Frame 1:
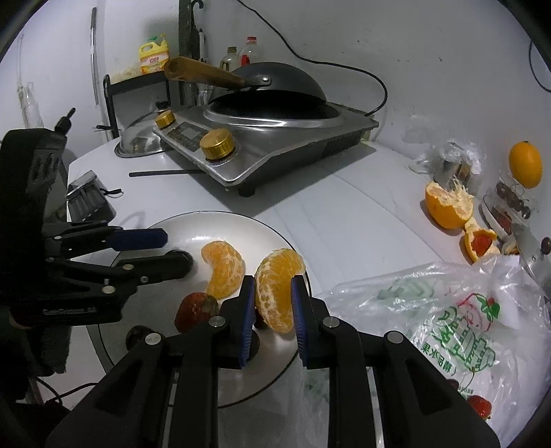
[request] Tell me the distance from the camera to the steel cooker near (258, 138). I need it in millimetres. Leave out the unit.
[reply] 260
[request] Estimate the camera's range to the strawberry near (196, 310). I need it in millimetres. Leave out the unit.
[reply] 133
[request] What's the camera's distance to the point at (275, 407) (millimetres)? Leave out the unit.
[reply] 112
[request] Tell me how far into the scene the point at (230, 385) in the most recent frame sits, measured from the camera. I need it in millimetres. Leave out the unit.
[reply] 110
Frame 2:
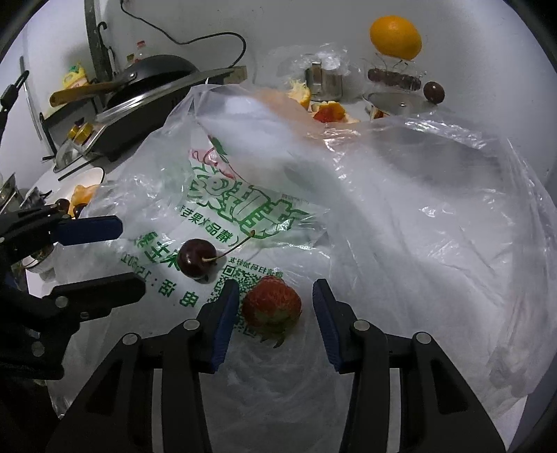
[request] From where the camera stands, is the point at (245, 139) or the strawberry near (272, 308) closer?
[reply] strawberry near (272, 308)
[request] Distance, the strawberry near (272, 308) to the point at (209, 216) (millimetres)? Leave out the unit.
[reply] 114
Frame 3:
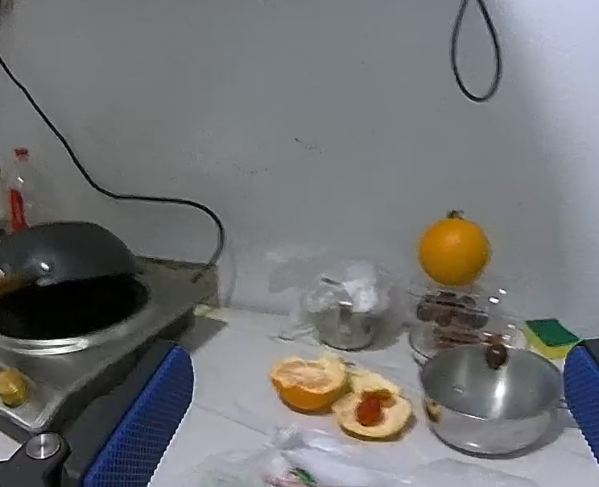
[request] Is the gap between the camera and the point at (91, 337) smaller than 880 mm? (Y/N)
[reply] Y
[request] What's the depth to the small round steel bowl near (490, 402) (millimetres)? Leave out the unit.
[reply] 504
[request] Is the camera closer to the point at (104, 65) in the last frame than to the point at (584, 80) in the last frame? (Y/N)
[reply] N
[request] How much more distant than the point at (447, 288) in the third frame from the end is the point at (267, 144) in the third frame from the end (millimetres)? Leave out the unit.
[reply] 123
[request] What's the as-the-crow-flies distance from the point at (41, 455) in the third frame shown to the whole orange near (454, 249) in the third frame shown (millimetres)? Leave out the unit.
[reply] 585
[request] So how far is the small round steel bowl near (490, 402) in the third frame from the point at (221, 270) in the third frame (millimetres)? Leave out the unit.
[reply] 535
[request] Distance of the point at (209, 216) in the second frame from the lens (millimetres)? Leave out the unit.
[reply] 186
